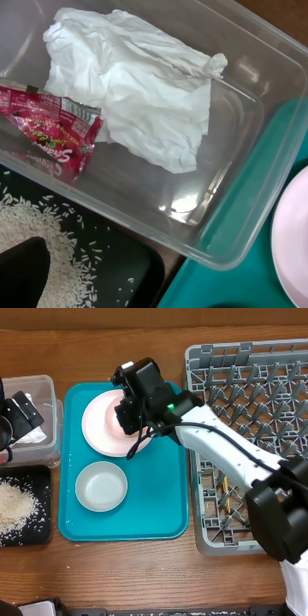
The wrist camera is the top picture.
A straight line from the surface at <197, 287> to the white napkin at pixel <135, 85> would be 21.4 cm long.
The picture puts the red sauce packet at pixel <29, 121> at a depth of 27.1 cm.
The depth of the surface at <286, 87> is 24.7 cm.
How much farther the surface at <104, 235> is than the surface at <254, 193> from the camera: 6.2 cm.
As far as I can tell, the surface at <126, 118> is 26.0 cm from the camera.
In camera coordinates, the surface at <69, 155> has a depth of 27.3 cm.
